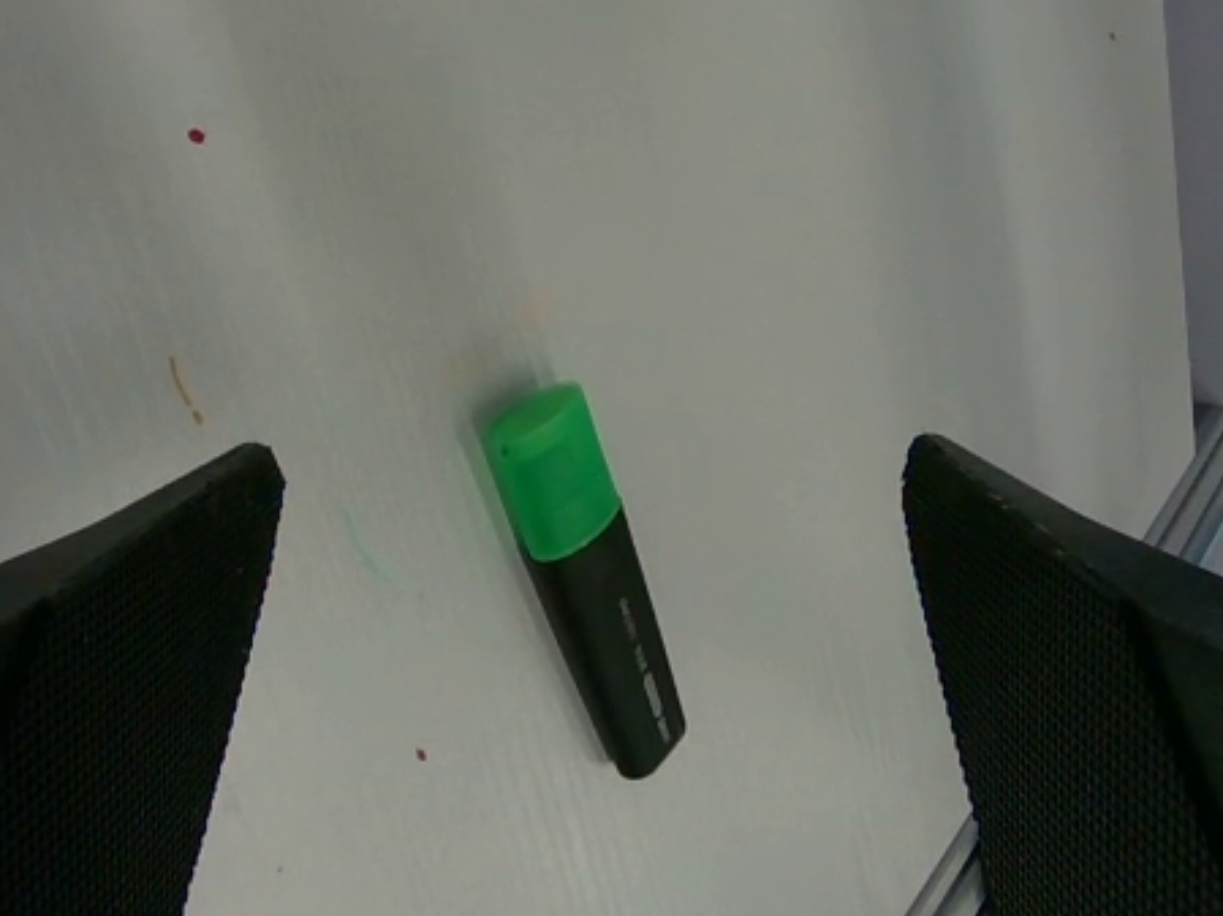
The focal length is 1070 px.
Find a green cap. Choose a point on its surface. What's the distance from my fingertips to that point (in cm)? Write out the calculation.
Where the fingertips would meet: at (582, 464), depth: about 14.9 cm
Green cap: at (544, 449), depth: about 23.3 cm
Ahead = object depth - fingertip depth = 23.3 - 14.9 = 8.4 cm
Right of the fingertips: about -0.9 cm
Down from the fingertips: about 0.7 cm
Straight-line distance = sqrt(ahead^2 + right^2 + down^2) = sqrt(8.4^2 + (-0.9)^2 + 0.7^2) = 8.5 cm
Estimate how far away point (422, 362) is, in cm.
22.8
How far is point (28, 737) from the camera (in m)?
0.084
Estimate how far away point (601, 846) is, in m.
0.275
